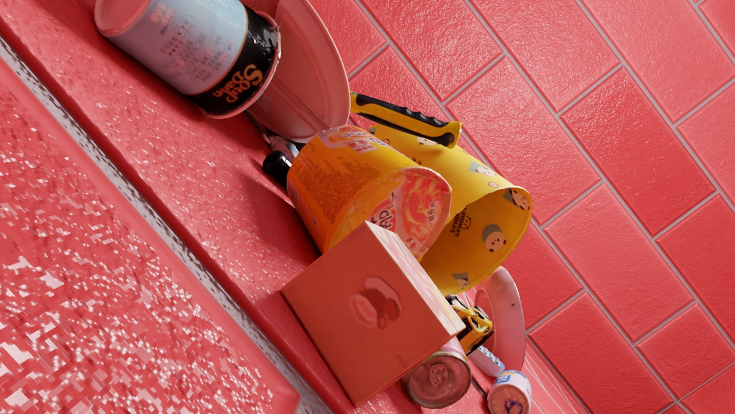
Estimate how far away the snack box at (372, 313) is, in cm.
37.8
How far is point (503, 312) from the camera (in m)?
0.899
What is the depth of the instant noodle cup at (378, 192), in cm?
51.2
